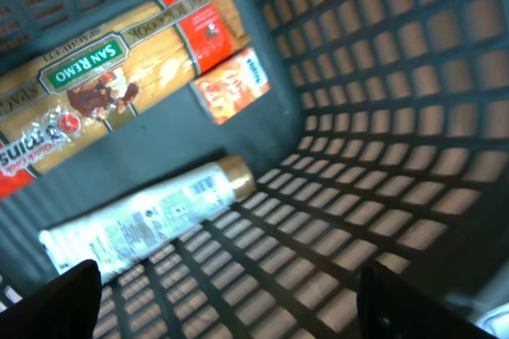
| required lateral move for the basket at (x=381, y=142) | right |
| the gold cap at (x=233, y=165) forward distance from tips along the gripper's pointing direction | 22.6 centimeters |
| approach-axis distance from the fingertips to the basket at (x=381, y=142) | 19.8 centimeters |
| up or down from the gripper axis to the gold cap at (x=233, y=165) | down |
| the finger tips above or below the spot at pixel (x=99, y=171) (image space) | below |
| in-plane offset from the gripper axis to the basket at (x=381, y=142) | right by 14.4 centimeters, then down by 3.4 centimeters |
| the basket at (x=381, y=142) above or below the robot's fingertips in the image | above |
